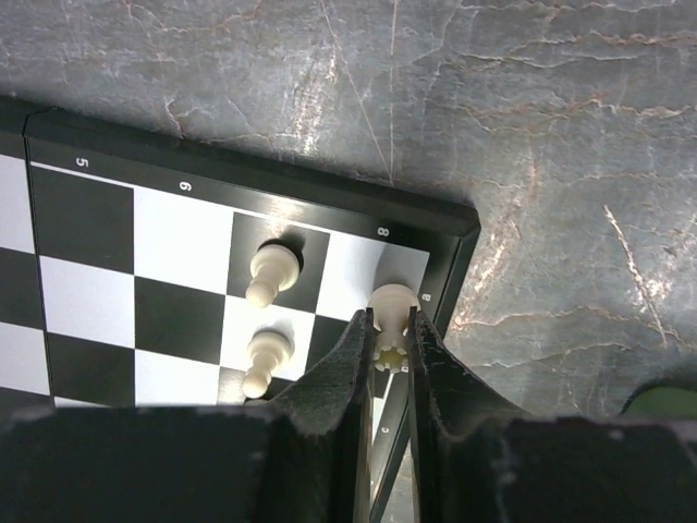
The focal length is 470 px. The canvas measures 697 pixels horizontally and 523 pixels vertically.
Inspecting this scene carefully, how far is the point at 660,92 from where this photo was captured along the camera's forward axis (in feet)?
0.45

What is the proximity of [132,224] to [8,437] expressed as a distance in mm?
135

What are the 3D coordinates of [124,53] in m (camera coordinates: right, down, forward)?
(-0.069, -0.065, 0.154)

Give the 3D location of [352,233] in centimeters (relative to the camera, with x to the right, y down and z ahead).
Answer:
(0.2, -0.9, 15.3)

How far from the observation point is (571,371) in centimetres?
18.6

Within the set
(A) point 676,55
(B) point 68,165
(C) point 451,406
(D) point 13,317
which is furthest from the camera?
(D) point 13,317

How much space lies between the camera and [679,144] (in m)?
0.14

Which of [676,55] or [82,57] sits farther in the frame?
[82,57]

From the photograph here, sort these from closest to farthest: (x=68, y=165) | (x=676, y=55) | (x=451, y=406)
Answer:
(x=451, y=406), (x=676, y=55), (x=68, y=165)

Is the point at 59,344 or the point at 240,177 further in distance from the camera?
the point at 59,344

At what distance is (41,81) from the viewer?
0.527 ft

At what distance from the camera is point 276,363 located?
0.17 metres

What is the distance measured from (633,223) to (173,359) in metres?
0.17

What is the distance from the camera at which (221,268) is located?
164 mm

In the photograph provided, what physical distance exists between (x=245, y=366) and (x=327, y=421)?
11.9 centimetres

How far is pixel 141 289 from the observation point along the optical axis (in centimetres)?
17.1

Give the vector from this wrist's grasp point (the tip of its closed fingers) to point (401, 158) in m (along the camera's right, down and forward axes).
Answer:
(0.004, -0.054, 0.009)

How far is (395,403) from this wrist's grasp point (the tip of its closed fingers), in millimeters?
50

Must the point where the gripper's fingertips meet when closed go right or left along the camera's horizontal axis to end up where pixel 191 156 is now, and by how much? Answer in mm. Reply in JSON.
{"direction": "left", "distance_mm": 63}

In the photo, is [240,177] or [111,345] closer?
[240,177]

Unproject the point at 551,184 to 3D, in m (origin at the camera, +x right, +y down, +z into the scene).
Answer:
(0.070, -0.026, 0.154)

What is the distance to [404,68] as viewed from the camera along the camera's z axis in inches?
5.70

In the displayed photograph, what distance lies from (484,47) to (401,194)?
0.170ft

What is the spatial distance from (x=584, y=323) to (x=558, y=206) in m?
0.05

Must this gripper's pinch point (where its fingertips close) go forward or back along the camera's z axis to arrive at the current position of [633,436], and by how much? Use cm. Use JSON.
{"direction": "back", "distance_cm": 11.8}

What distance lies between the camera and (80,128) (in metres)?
0.15

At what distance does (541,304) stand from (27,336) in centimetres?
19.3
